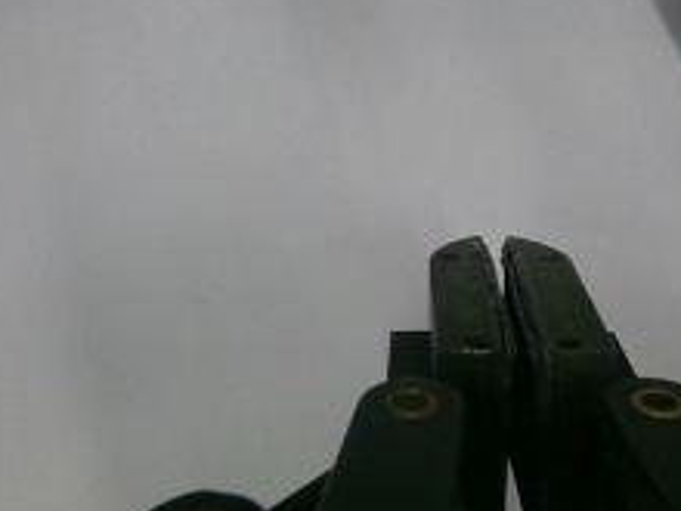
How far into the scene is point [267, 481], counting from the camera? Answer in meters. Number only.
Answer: 0.115
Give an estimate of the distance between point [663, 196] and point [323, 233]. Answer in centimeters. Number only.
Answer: 7.0
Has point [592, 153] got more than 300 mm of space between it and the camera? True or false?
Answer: false
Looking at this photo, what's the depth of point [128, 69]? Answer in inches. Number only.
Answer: 6.2
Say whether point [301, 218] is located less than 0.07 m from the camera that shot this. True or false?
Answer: false
